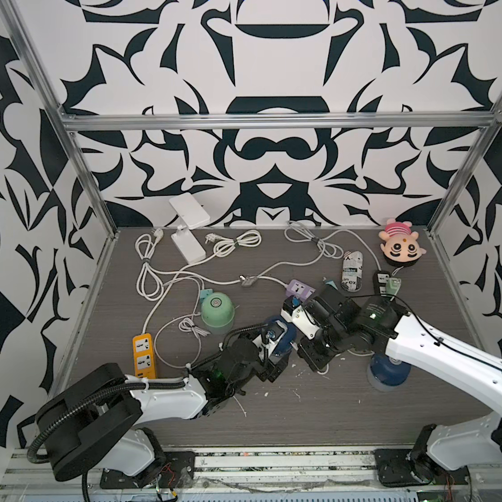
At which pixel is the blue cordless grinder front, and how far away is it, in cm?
(385, 373), 80.2 cm
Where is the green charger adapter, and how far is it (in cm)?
(392, 285), 98.1 cm
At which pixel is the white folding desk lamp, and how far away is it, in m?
(191, 216), 0.910 m
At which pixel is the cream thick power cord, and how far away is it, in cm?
(248, 280), 104.9 cm
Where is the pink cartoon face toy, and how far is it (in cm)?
(400, 246), 106.5 cm
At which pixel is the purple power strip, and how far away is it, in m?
(293, 284), 1.044 m
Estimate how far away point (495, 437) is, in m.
0.48
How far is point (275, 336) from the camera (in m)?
0.72
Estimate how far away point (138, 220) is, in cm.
122.6
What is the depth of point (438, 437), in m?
0.64
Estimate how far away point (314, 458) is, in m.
0.77
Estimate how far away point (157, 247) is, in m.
1.17
